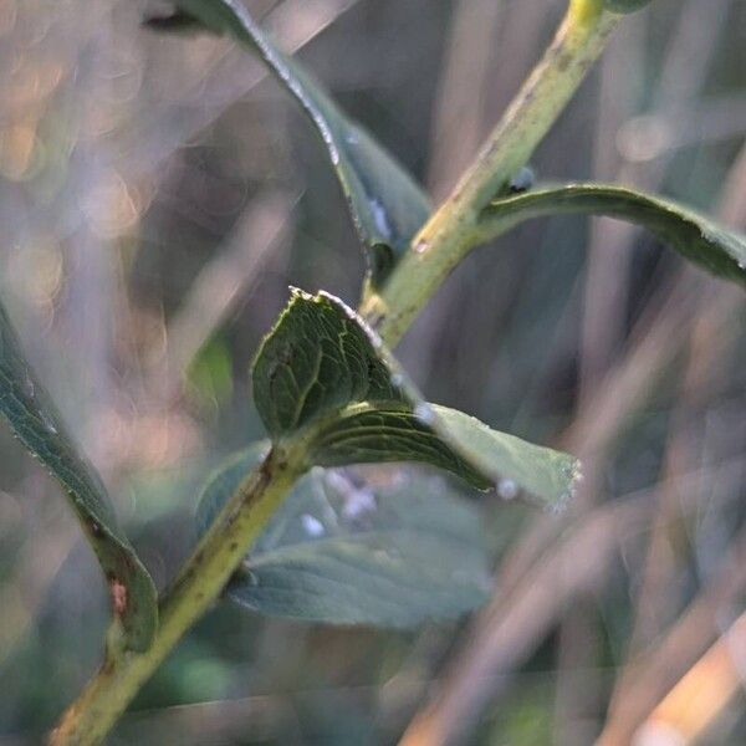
### i need the depth for the green leaf near (x=381, y=407)
(Unit: m) Digits only.
0.153

